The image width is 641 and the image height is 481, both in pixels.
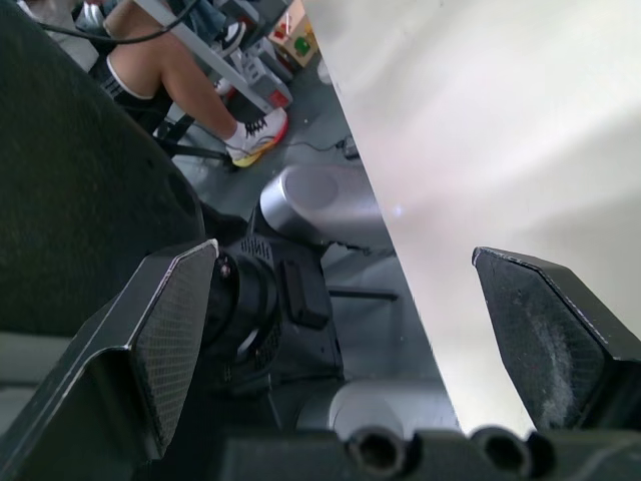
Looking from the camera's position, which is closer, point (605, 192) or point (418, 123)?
point (605, 192)

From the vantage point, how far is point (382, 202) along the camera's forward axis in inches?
7.58

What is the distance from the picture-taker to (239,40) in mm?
1396

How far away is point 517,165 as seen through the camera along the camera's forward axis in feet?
0.505

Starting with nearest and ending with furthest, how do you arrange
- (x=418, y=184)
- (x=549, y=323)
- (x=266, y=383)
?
(x=549, y=323), (x=418, y=184), (x=266, y=383)

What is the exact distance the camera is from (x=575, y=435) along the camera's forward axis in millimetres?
49

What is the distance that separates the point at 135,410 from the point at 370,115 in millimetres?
187

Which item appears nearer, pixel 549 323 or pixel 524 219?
pixel 549 323

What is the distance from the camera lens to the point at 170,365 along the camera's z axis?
0.073 m

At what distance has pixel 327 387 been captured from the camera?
32.7 centimetres

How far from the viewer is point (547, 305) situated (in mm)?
73

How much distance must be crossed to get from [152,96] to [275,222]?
1.000 meters

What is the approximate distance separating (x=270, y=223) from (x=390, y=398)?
0.627ft

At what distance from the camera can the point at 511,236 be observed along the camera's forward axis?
0.482ft

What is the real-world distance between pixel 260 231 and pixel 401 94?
0.211 metres

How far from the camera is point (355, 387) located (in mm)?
322

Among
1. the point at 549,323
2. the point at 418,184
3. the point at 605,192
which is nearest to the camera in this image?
the point at 549,323

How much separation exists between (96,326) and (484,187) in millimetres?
146

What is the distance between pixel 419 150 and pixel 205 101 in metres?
1.179

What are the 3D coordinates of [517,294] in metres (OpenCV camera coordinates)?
(0.042, 0.011, 0.084)

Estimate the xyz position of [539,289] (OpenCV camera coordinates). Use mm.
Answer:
(42, 9, 76)

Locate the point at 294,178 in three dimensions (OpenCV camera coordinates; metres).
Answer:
(-0.028, -0.062, 0.389)

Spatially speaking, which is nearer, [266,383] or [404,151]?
[404,151]
